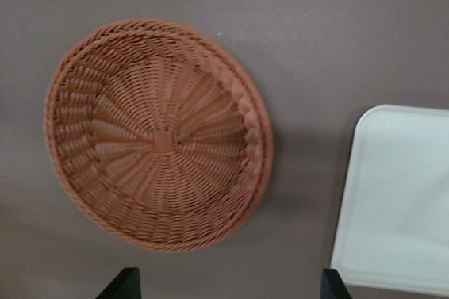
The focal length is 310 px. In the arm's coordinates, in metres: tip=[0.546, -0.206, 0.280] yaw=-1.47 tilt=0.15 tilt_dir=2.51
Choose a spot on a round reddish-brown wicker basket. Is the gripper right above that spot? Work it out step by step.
Round reddish-brown wicker basket: at (159, 138)
Going straight down, the gripper lands at: (263, 168)
Error right in the picture ≈ -0.146 m
Error up in the picture ≈ 0.027 m
Picture right, in the arm's axes = (cos(yaw), sin(yaw)) = (cos(-1.47), sin(-1.47)) = (0.101, -0.995)
Picture up, in the arm's axes = (-sin(yaw), cos(yaw)) = (0.995, 0.101)
Move = error right × picture right + error up × picture up = -0.146 × (0.101, -0.995) + 0.027 × (0.995, 0.101) = (0.012, 0.148) m
Goal = tip + move = (0.546, -0.206) + (0.012, 0.148) = (0.558, -0.058) m
Length of the move = √(0.012² + 0.148²) = 0.148 m
Lined up (within 0.02 m)? 0.148 ≥ 0.02, so no
